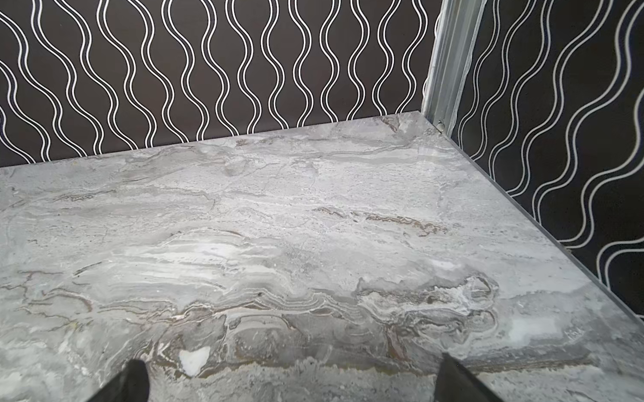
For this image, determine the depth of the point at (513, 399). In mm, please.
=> 173 mm
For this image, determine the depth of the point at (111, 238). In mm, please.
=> 271 mm
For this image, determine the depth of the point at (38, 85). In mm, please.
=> 371 mm
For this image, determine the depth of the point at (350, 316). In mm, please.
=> 210 mm
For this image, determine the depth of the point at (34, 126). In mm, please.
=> 397 mm
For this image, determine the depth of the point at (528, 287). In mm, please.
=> 229 mm
